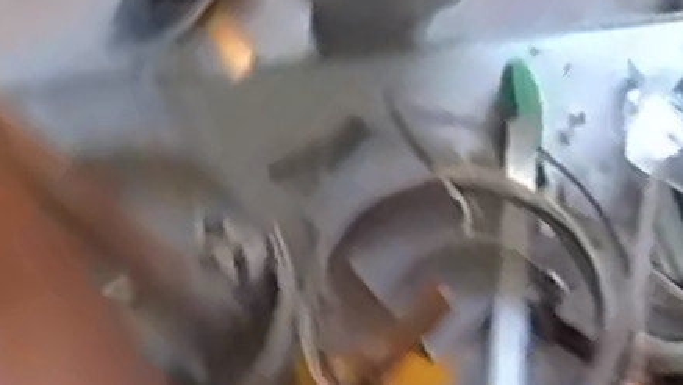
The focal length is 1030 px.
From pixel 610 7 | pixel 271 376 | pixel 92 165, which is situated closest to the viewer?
pixel 271 376

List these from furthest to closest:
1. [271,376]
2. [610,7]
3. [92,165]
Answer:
1. [610,7]
2. [92,165]
3. [271,376]

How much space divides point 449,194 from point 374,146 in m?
0.070

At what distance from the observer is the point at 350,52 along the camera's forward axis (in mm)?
821

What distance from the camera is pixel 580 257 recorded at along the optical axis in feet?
2.526

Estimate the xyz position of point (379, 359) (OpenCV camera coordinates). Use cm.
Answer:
(2.7, 11.8, 72.8)

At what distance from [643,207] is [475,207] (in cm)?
12.5

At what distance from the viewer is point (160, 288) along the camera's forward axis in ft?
2.553

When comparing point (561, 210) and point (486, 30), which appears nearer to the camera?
point (561, 210)

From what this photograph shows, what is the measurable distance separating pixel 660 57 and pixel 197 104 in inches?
15.14

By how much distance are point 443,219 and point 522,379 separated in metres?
0.132

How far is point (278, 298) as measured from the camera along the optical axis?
761 millimetres

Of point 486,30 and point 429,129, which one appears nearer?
point 429,129

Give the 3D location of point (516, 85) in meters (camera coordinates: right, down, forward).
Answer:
(0.134, -0.082, 0.788)

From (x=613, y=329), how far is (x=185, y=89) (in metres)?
0.380

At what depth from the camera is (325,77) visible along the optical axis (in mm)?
816

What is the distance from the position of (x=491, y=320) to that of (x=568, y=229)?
8.9 centimetres

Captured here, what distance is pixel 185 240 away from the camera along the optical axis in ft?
2.589

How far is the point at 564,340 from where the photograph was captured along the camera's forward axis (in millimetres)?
921

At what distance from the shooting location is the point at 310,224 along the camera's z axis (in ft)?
2.550

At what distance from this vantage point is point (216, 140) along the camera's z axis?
0.815 metres

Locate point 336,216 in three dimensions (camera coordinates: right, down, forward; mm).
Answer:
(-3, 18, 778)
